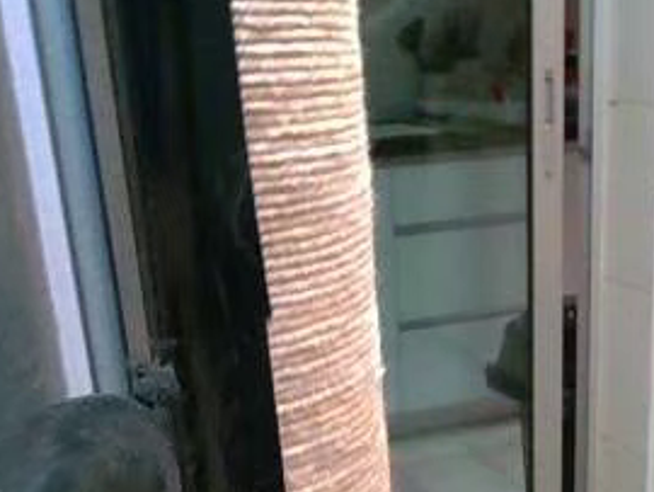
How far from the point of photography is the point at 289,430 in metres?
0.133

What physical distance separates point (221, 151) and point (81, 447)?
0.049 metres

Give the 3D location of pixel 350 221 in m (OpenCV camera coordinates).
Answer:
(0.003, -0.003, 0.135)

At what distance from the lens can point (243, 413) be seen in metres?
0.130

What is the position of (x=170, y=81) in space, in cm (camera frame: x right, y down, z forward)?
(-1.8, -1.9, 12.0)

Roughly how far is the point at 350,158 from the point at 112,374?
4.2cm

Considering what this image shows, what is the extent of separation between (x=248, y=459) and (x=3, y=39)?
5.9cm

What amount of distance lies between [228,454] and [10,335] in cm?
3.1

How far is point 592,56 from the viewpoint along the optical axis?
54.04 inches

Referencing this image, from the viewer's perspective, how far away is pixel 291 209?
0.127 metres

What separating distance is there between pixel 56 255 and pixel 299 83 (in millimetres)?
36

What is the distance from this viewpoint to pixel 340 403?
0.138 m

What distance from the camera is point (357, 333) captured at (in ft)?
0.459

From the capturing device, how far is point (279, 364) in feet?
0.429

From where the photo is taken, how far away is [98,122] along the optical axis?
0.121 m

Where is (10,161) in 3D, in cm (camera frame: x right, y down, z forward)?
(-3.7, -1.0, 12.0)

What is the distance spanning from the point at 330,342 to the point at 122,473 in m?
0.055

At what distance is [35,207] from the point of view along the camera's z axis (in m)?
0.122
